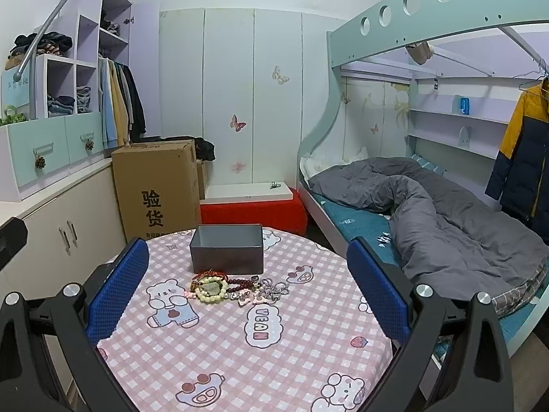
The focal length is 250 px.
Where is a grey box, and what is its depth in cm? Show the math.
Location: (230, 249)
Endpoints: (190, 250), (263, 249)
Size in the image = √((263 − 190)² + (250 − 249)²) = 73 px
Real size ≈ 14.0 cm
Depth = focal length × real size / size in the image = 250 × 14.0 / 73 = 47.9 cm
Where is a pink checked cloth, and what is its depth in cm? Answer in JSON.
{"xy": [302, 361], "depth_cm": 25.7}
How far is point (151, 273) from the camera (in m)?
0.46
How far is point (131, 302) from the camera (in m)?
0.37
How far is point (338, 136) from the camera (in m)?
1.99
